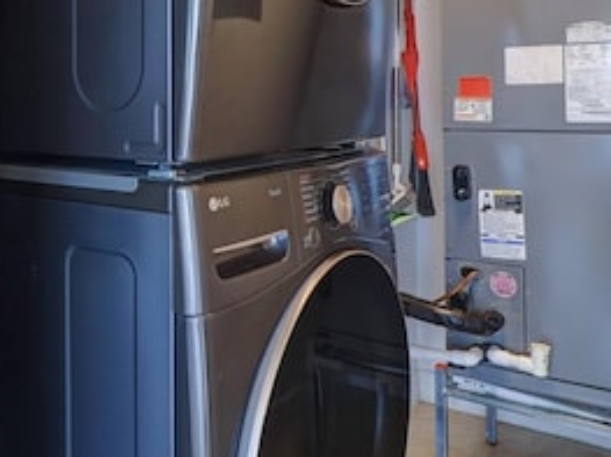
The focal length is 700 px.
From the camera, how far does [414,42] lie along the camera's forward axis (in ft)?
8.12

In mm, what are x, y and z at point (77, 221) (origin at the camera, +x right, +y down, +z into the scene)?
(-265, -8, 788)

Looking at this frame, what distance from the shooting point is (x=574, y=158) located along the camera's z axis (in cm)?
203

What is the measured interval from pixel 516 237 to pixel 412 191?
40 cm

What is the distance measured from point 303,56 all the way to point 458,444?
2.08 meters

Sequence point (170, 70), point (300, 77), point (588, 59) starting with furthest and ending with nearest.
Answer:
point (588, 59) > point (300, 77) > point (170, 70)

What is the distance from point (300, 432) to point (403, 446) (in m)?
0.35

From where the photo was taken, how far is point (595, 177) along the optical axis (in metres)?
2.01

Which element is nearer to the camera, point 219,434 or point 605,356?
point 219,434

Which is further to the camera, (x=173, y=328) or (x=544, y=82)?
(x=544, y=82)

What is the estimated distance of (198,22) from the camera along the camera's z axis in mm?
696

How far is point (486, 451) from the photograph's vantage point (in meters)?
2.64

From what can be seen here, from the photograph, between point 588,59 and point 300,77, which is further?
point 588,59

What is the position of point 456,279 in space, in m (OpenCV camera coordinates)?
(0.42, 0.14, 2.17)

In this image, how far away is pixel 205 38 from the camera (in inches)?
27.7

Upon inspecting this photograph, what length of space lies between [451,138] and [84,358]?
62.2 inches

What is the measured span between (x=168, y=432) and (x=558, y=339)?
1546 mm

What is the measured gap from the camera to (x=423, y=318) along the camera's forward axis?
6.72 feet

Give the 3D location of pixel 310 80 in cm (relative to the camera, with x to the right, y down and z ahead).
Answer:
(0, -20, 94)

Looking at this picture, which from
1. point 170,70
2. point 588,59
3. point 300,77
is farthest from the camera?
point 588,59

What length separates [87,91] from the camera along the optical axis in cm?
76

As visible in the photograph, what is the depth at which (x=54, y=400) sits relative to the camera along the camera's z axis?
2.71 ft

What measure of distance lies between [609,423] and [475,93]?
92 cm
